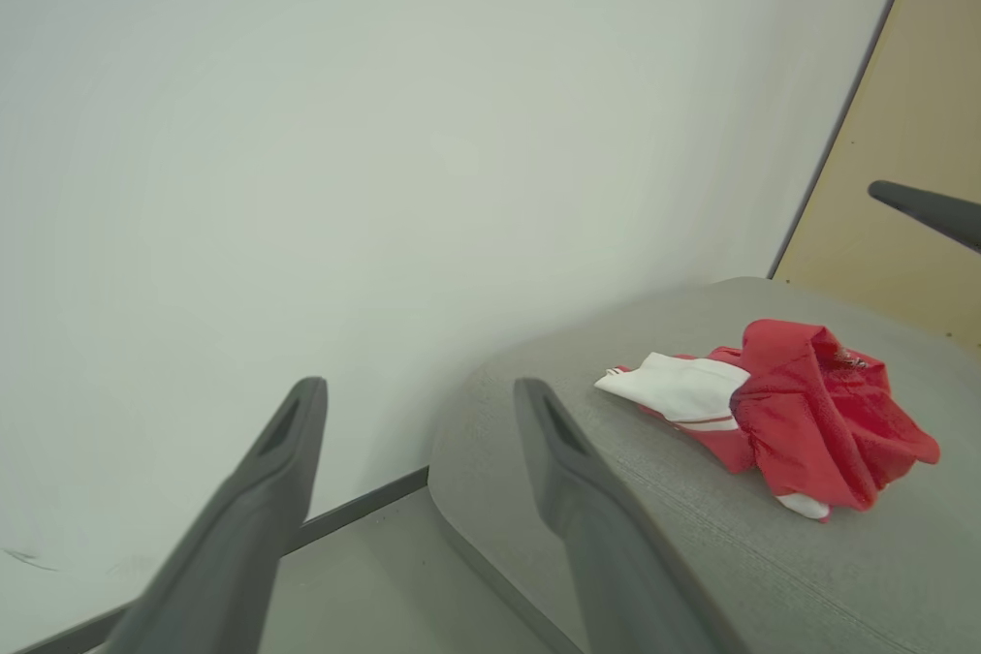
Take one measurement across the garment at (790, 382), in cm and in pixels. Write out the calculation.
Real span: about 14.5 cm
Edge pixels: (735, 472), (824, 328)
Span in the image = sqrt((824 - 735)^2 + (472 - 328)^2) = 169 px
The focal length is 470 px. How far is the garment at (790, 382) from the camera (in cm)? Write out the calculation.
Distance = focal length * real span / span in the image = 470 * 14.5 / 169 = 40.3 cm
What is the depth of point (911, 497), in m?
0.416
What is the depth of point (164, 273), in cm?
42.3
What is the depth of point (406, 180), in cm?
55.0
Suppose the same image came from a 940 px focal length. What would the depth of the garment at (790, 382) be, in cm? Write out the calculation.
Distance = focal length * real span / span in the image = 940 * 14.5 / 169 = 80.7 cm
